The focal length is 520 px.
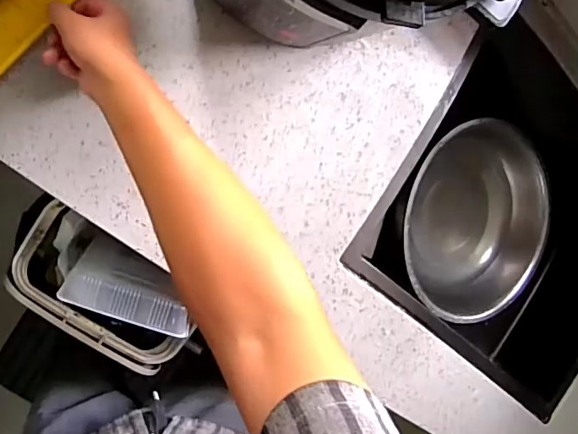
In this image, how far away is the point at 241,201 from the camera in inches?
14.08

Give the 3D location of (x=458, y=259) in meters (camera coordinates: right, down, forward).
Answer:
(0.313, 0.076, 0.919)

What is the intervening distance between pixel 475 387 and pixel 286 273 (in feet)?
1.852

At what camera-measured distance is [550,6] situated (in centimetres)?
64.7

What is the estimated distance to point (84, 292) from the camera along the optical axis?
0.585 meters

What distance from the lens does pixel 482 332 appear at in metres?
0.984

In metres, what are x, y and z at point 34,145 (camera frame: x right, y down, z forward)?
(-0.264, -0.076, 0.496)

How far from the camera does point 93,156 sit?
523mm

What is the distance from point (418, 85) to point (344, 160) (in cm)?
14.3

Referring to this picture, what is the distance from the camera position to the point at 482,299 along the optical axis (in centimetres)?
87.8

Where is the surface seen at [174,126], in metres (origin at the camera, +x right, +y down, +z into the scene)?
(-0.086, -0.069, 0.386)

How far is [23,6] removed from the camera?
45.2cm

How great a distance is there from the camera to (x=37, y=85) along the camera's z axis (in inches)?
19.20

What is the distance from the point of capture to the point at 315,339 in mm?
321
